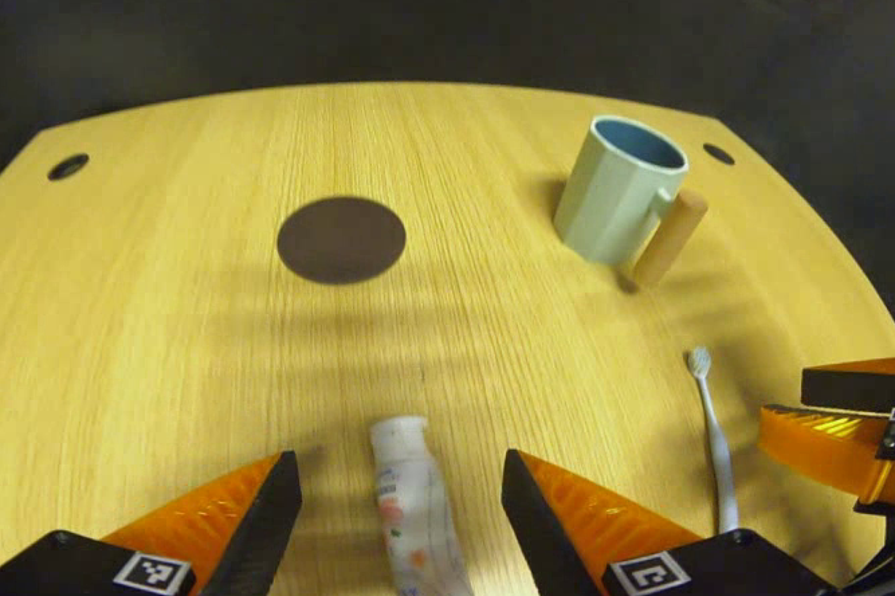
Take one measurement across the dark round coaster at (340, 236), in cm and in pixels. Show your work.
Actual span ≈ 9.2 cm
Edges: (278, 240), (405, 240)
Span in pixels = 405 - 278 = 127 px
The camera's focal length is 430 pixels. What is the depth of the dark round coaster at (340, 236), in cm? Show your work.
Depth = focal length × actual span / span in pixels = 430 × 9.2 / 127 = 31.1 cm
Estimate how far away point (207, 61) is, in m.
0.425
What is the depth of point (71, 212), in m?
0.318
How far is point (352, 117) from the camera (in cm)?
42.9
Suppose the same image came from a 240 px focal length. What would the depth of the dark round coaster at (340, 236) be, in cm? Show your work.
Depth = focal length × actual span / span in pixels = 240 × 9.2 / 127 = 17.4 cm
